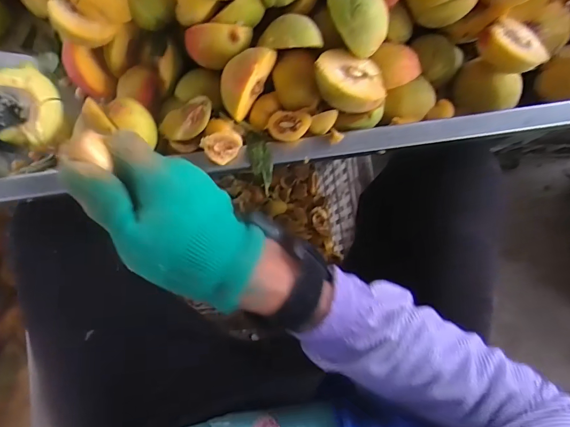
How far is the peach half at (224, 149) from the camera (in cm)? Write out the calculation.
Endpoints: (200, 145), (243, 145)
True size ~ 3.8 cm
Size in the image = 243 - 200 = 43 px
Focal length ~ 370 px
Depth = focal length * true size / size in the image = 370 * 3.8 / 43 = 32.7 cm
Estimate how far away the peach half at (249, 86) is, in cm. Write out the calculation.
Endpoints: (274, 50), (230, 116)
True size ~ 6.9 cm
Size in the image = sqrt((274 - 230)**2 + (116 - 50)**2) = 79 px
Depth = focal length * true size / size in the image = 370 * 6.9 / 79 = 32.3 cm
